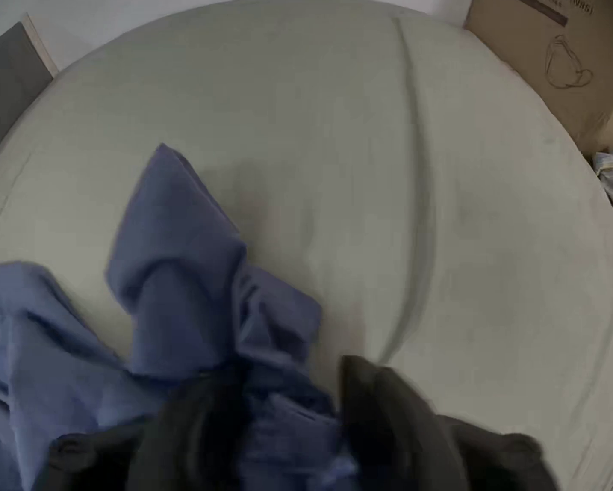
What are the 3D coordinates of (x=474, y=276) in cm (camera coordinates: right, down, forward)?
(10.2, 1.7, 12.4)

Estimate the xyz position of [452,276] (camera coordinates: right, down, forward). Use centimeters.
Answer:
(8.4, 1.7, 12.4)

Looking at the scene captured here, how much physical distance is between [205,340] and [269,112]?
17.0 cm

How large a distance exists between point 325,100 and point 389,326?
180 mm

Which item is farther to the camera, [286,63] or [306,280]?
[286,63]

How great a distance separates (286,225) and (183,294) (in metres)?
0.068

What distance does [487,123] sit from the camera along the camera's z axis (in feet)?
0.632

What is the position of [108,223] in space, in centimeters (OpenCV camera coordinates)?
(-14.0, -1.8, 13.4)

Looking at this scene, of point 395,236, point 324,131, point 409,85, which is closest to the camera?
point 395,236

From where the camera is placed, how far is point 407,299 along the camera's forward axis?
11.8 centimetres

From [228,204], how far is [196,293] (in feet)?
0.225

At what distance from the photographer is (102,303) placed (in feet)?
0.368

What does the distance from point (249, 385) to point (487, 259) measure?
0.505ft

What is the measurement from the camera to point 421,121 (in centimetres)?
17.8

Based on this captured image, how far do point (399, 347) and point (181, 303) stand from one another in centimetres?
10.1

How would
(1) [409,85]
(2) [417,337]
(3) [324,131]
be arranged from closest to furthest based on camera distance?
(2) [417,337] → (3) [324,131] → (1) [409,85]

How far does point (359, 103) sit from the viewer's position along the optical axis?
0.183 metres

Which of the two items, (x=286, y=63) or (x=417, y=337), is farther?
(x=286, y=63)

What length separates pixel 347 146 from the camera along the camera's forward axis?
159 millimetres

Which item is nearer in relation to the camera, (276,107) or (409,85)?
(276,107)

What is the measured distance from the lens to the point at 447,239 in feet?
0.436

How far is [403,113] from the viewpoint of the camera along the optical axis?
0.593ft

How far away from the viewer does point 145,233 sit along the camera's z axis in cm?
8.2
